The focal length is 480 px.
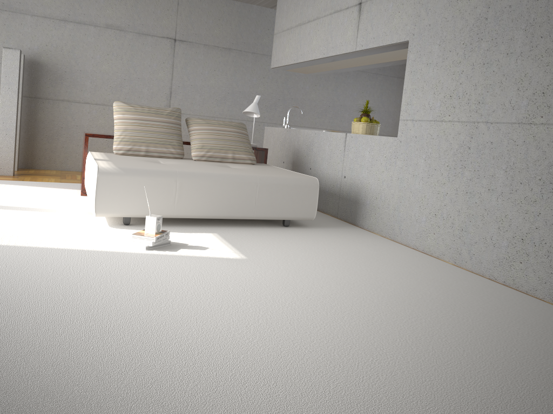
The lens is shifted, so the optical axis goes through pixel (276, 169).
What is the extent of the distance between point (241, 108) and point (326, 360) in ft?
22.6

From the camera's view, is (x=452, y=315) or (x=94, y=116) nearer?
(x=452, y=315)

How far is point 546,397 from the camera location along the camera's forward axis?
191 centimetres

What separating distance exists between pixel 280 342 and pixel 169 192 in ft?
7.68

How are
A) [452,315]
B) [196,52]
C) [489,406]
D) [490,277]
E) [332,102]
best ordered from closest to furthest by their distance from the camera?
1. [489,406]
2. [452,315]
3. [490,277]
4. [196,52]
5. [332,102]

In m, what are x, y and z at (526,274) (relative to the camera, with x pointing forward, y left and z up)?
(3.35, -1.75, -0.74)

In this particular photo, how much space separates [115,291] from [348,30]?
166 inches

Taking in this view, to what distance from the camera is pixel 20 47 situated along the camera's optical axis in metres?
7.11

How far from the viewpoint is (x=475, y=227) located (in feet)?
12.4

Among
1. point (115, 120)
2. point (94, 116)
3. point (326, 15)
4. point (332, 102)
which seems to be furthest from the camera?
point (332, 102)

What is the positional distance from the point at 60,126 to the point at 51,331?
19.9ft

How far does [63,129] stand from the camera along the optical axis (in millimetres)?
7462

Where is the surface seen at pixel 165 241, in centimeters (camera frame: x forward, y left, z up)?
(363, 85, -56)

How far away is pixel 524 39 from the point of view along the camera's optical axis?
3.47 metres

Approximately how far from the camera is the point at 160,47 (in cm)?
791

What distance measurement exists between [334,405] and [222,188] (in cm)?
288

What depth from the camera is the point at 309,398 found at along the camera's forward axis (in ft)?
5.69

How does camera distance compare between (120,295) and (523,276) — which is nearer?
(120,295)

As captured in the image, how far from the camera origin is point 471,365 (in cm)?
214

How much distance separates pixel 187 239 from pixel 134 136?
6.23 feet

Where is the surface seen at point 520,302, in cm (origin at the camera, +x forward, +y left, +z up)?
(313, -160, -87)

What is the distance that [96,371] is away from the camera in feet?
5.81

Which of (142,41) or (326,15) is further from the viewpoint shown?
(142,41)
